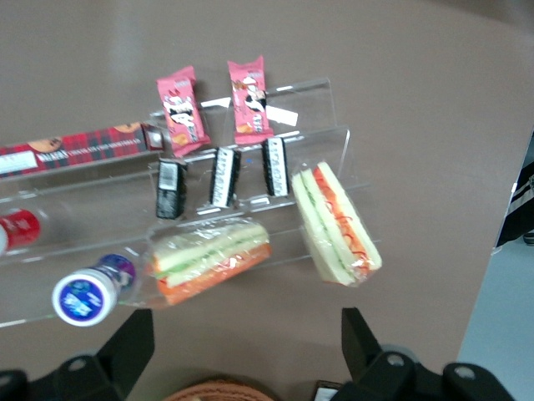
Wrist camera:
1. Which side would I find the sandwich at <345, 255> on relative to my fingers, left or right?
right
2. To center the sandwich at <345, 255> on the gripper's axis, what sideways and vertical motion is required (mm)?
right 82 millimeters, down 20 millimeters
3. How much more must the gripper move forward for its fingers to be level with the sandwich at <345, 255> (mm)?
159 millimeters
